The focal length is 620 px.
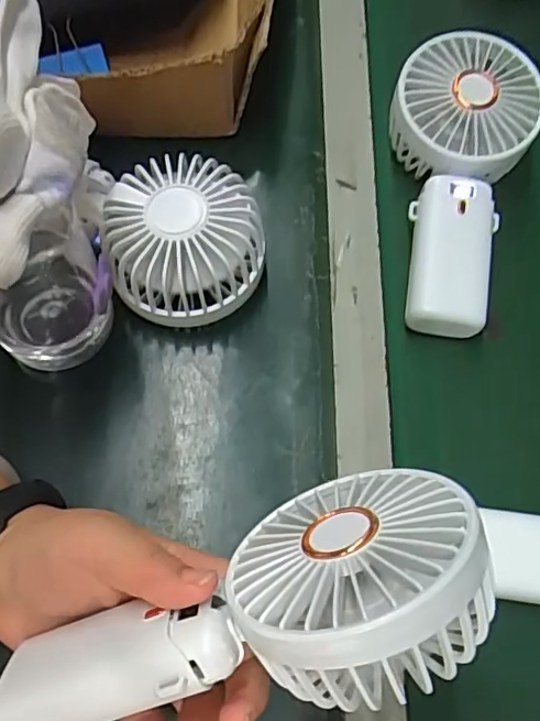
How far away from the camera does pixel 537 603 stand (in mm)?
303

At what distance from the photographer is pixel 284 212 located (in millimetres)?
385

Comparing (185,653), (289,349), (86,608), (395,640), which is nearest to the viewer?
(395,640)

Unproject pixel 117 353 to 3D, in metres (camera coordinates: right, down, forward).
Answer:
(-0.085, -0.001, 0.344)

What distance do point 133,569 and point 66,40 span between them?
325 mm

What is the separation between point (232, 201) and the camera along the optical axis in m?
0.339

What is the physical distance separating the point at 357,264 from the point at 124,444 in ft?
0.573

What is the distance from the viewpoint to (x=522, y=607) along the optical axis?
1.015 ft

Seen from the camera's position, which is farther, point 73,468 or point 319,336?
point 319,336

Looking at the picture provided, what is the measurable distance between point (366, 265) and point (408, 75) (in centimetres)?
11.8

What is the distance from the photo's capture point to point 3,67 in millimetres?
248

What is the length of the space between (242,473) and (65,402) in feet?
0.344

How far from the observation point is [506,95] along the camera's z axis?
1.306 feet

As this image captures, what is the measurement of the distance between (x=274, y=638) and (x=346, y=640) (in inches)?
0.91

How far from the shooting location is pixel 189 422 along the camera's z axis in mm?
334

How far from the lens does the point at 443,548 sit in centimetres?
17.9

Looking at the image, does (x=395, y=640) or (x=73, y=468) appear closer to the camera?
(x=395, y=640)

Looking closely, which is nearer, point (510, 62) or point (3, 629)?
point (3, 629)

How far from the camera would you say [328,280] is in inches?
14.73

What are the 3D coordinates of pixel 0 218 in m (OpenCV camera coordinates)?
(-0.097, -0.049, 0.230)

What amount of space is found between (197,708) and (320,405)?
0.171 metres

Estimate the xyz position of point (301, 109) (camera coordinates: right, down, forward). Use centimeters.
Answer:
(1.9, -15.1, 41.7)

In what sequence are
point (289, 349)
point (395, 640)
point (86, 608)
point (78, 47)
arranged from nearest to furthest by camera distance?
point (395, 640)
point (86, 608)
point (289, 349)
point (78, 47)
